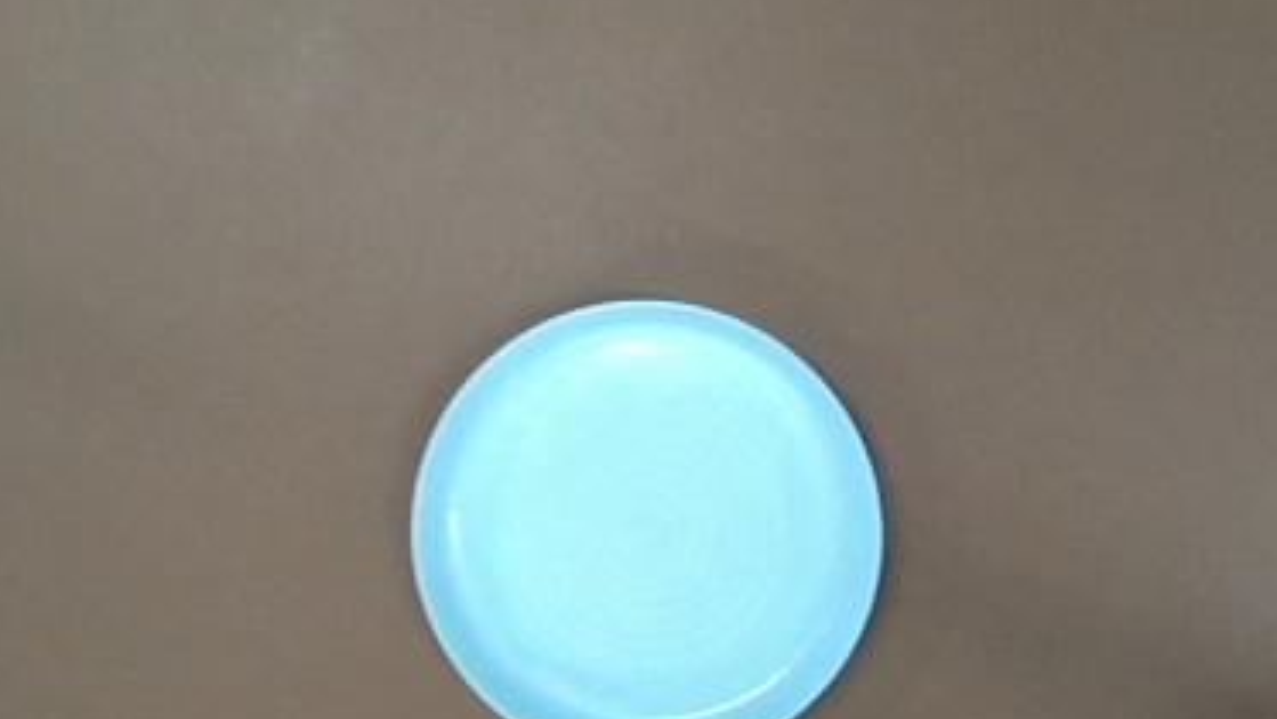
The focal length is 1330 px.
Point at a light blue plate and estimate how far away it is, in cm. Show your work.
Pixel: (648, 501)
Edge pixels: (412, 534), (881, 534)
Size in pixels = 881 - 412 = 469 px
Physical size ≈ 18.6 cm
Depth = focal length · physical size / size in pixels = 1330 · 18.6 / 469 = 52.7 cm
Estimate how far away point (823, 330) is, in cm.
52.4
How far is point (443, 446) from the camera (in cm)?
52.7
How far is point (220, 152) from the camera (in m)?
0.538
